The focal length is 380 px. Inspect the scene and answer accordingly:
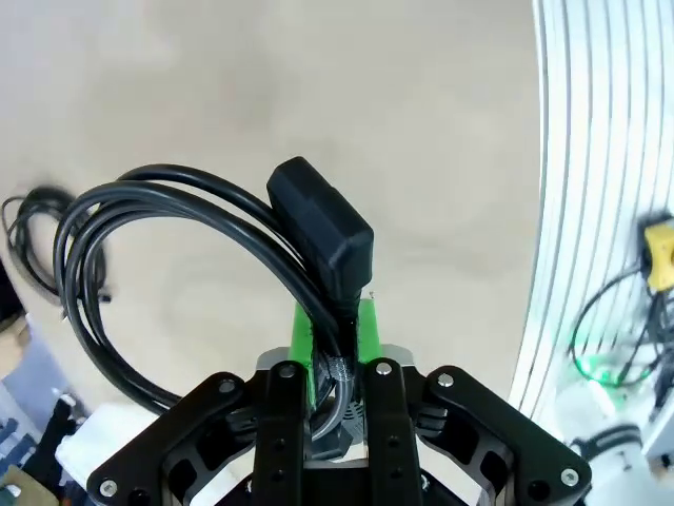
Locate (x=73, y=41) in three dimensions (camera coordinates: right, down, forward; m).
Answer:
(-0.223, -0.184, 0.230)

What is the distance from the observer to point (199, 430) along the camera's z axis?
0.092 metres

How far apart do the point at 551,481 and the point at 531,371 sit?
55.5cm

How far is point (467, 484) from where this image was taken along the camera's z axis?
46.6cm

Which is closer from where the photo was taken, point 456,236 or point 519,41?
point 519,41

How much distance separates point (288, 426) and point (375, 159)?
211mm

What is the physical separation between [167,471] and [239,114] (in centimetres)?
23.9

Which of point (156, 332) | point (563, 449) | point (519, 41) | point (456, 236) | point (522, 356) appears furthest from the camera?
point (522, 356)

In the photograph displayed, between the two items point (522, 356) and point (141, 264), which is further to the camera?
point (522, 356)

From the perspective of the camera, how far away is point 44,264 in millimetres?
347

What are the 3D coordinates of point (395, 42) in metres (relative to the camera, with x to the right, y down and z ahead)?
(0.039, -0.142, 0.222)

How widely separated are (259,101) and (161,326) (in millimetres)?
249

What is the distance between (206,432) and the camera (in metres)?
0.094

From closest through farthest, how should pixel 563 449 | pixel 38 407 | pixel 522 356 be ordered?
1. pixel 563 449
2. pixel 522 356
3. pixel 38 407

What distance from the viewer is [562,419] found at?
518 mm

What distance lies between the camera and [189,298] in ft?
1.125

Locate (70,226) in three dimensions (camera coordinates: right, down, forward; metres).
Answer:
(-0.118, -0.015, 0.140)

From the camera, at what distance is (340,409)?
14.3cm

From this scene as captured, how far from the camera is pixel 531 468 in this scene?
7.1 centimetres

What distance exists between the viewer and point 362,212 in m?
0.285

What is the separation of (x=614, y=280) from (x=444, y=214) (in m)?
0.356

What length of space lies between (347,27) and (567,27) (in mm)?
277

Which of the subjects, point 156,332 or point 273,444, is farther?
point 156,332
